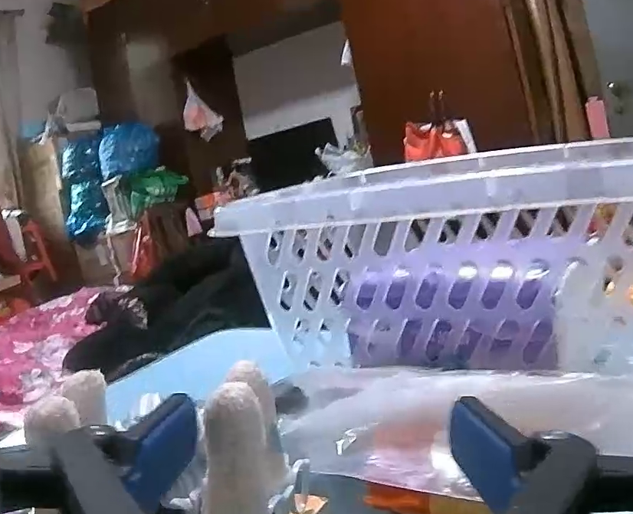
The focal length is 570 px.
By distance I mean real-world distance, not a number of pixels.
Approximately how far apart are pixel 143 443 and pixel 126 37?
371.0 centimetres

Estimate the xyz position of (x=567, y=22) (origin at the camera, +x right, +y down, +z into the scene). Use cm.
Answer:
(121.0, -114.6, 242.5)

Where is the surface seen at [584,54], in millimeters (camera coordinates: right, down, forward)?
(1263, -971, 2384)

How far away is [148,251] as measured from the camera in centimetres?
305.6

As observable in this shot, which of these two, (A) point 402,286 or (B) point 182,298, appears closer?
(A) point 402,286

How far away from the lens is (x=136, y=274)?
303.5cm

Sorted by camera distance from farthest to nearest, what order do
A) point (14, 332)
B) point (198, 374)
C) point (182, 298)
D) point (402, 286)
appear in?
1. point (14, 332)
2. point (182, 298)
3. point (198, 374)
4. point (402, 286)

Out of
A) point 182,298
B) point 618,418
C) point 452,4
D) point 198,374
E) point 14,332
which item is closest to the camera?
point 618,418

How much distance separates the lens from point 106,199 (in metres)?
3.15

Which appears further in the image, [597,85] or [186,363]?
[597,85]

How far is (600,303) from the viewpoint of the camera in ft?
0.70

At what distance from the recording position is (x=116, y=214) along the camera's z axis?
10.232 ft

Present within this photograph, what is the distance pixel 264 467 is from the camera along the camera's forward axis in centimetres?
16.9

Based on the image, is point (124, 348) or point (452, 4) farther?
point (452, 4)

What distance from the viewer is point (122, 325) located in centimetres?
135.5

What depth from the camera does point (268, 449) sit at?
0.17 metres

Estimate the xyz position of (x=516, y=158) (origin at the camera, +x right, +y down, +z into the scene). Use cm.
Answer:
(13.8, -6.8, 37.5)

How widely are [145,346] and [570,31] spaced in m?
2.38

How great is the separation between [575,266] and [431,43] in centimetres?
240.7

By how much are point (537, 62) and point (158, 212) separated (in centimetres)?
214.2

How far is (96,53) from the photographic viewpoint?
11.443ft

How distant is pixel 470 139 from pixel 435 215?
2289mm

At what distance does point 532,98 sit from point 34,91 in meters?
3.16
